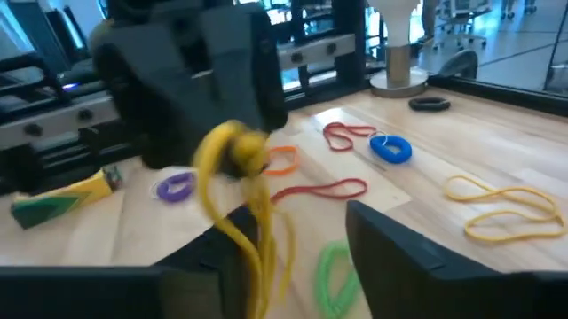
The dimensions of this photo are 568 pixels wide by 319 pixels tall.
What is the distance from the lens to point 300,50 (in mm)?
147

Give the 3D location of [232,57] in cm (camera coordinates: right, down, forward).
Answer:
(-1.9, -3.9, 10.7)

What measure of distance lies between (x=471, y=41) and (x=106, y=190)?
5112 mm

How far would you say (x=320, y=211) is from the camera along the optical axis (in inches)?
10.57

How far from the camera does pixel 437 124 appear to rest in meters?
0.38

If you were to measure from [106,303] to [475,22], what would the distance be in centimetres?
555.2

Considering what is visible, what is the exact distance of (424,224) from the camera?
23.3 centimetres

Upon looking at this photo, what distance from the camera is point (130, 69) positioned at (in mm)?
108

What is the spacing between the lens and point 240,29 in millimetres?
115

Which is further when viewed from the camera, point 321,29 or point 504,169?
point 504,169

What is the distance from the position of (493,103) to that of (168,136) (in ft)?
1.52

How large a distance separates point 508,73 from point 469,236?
3.52 m

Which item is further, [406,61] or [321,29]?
[406,61]

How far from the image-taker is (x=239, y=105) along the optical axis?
0.10 metres

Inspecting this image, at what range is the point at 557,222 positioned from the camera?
213 millimetres

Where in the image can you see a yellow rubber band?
(238, 168)

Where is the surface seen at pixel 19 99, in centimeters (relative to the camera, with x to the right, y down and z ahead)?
(-11.4, -2.7, 12.4)
